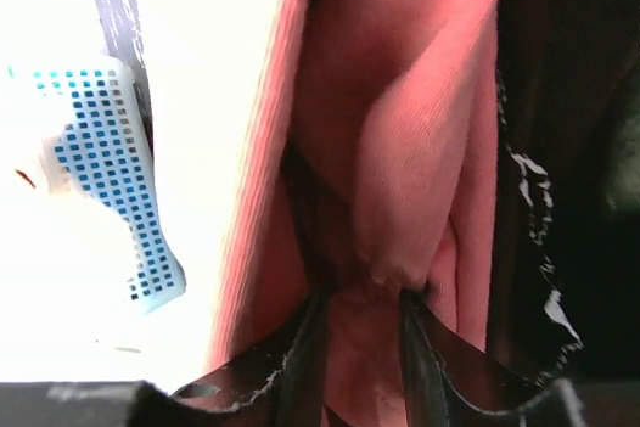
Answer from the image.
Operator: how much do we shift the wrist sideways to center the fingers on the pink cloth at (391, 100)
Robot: Right by 0.007 metres.
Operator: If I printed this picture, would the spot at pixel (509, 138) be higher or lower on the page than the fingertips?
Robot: Higher.
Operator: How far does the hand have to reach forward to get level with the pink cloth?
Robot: ~0.012 metres.
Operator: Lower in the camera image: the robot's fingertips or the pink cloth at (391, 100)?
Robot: The robot's fingertips.
